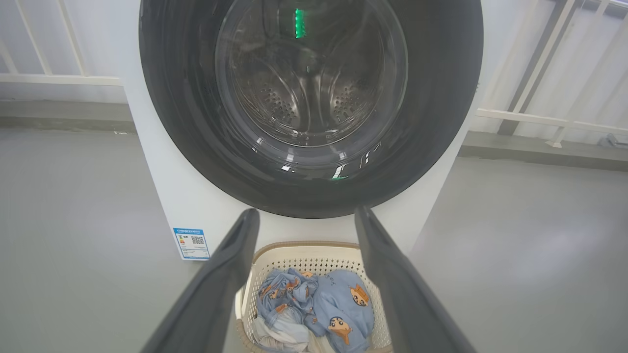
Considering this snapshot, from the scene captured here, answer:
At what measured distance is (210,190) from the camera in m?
0.467

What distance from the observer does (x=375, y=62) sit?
378mm

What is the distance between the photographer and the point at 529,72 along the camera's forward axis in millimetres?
1207

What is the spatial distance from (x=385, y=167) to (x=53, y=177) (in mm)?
1114

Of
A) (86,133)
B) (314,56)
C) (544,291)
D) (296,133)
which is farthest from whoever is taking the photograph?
(86,133)

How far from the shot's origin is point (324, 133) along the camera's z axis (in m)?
0.464

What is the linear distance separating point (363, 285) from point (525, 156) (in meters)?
1.325

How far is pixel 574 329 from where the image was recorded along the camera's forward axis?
0.529m

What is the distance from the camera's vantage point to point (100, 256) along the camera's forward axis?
1.914ft

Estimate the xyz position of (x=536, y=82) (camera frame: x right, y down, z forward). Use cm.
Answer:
(115.1, -47.1, 121.8)

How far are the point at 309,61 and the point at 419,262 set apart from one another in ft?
1.903

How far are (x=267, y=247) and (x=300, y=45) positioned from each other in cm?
38.0

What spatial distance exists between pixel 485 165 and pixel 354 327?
1138 millimetres

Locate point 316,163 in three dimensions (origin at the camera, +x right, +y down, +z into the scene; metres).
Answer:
(0.005, -0.016, 0.453)

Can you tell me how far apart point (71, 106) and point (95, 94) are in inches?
5.23

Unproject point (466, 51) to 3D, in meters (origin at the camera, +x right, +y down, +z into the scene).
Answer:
(0.199, -0.159, 0.313)

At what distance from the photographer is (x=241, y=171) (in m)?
0.413

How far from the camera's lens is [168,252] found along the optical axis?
0.614 meters

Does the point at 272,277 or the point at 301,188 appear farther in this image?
the point at 272,277

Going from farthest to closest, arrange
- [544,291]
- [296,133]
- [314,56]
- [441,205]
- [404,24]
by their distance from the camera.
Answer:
[441,205]
[544,291]
[296,133]
[314,56]
[404,24]

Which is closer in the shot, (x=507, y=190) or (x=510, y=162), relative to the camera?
(x=507, y=190)

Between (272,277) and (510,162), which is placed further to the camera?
(510,162)

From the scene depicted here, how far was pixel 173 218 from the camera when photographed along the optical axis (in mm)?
505
